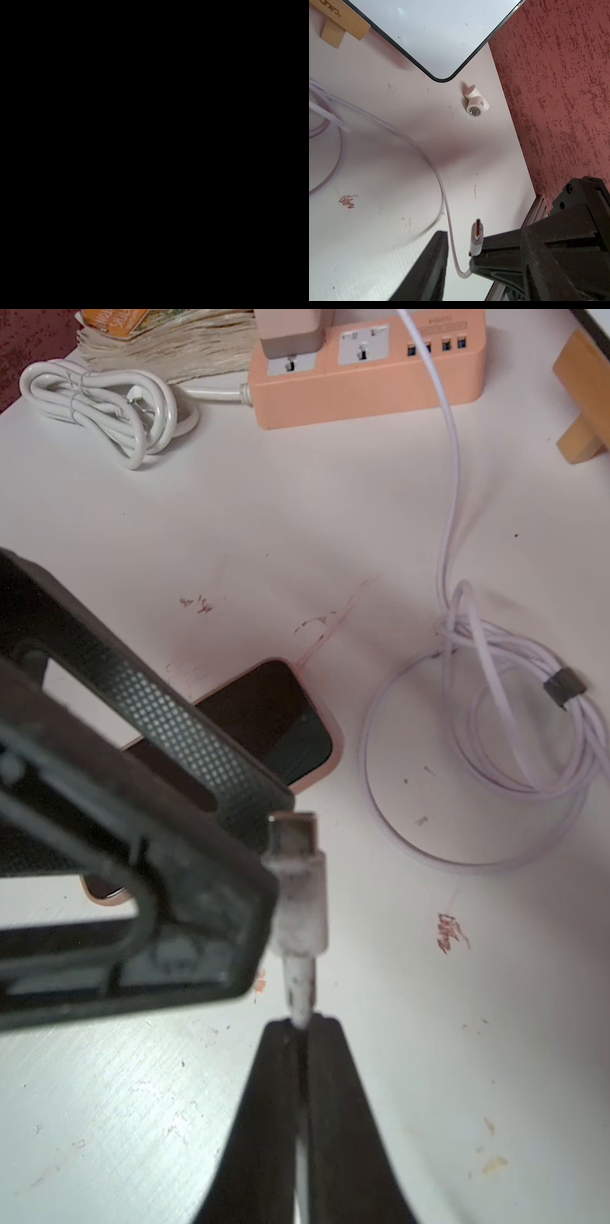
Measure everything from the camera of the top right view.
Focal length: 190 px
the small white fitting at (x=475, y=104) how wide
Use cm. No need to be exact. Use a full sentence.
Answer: The real width of the small white fitting at (x=475, y=104) is roughly 5 cm.
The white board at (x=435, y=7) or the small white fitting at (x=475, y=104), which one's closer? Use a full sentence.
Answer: Comparing the small white fitting at (x=475, y=104) and the white board at (x=435, y=7), the smaller distance from the camera belongs to the white board.
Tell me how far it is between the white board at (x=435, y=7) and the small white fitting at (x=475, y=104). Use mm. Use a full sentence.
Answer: Measured in 3D, the distance from the white board at (x=435, y=7) to the small white fitting at (x=475, y=104) is 221 mm.
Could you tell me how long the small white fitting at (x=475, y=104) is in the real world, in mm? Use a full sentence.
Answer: The overall length of the small white fitting at (x=475, y=104) works out to 71 mm.
